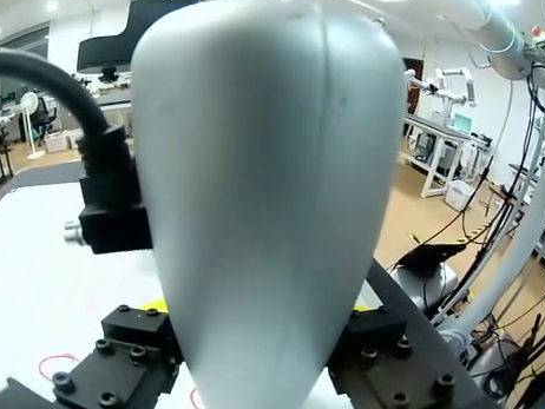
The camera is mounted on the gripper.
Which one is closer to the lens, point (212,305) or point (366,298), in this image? Point (212,305).
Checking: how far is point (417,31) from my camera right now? About 356.1 centimetres.
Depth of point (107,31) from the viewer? About 300.4 centimetres.
